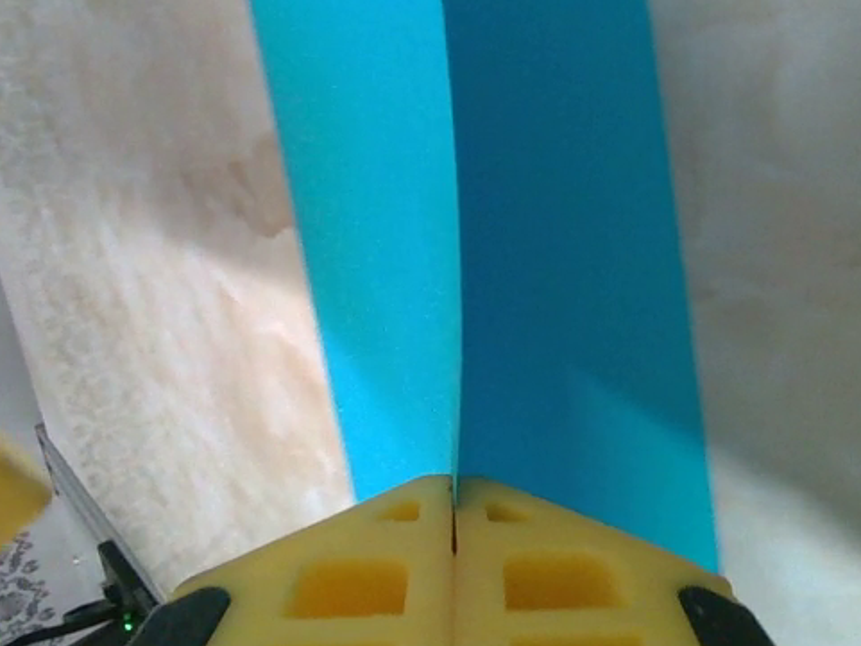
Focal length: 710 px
**To get my fingers lined up with the teal paper sheet @ 571,360, which way and how far do I move sideways, in millimeters?**
right: 18 millimetres

**How far forward is the teal paper sheet @ 571,360, measured from the fingertips along where the gripper points, in millimeters?**
16 millimetres

**On the wrist camera, does the arm need to shift up or down to be pointed dead at the teal paper sheet @ 571,360?**
up

